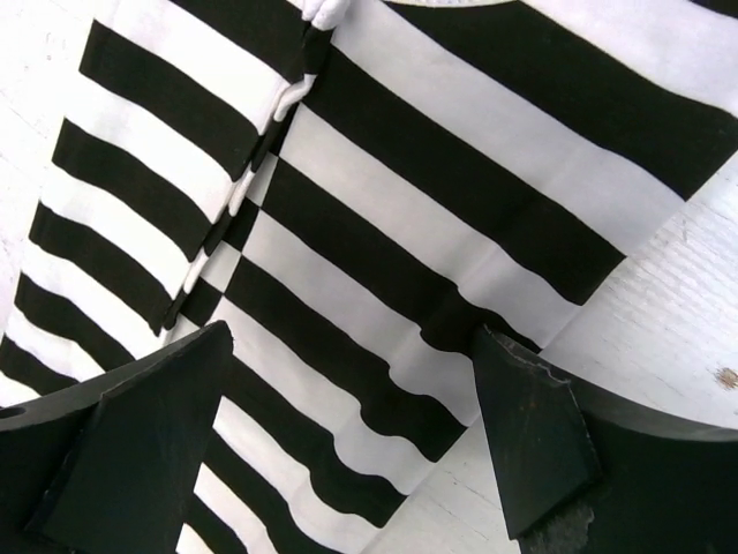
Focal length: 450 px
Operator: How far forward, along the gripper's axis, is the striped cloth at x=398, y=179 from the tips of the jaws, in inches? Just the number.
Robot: 1.4
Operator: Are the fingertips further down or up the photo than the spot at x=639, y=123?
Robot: down
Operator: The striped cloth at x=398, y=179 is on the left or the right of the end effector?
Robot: right
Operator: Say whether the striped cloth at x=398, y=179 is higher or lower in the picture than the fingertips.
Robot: higher
